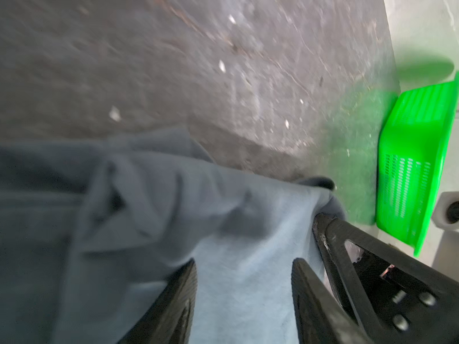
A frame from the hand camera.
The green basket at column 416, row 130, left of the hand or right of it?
Right
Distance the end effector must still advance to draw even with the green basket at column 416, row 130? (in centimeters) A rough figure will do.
Approximately 27 cm
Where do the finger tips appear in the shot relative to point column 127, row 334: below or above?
Above
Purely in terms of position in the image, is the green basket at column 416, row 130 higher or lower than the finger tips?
Higher
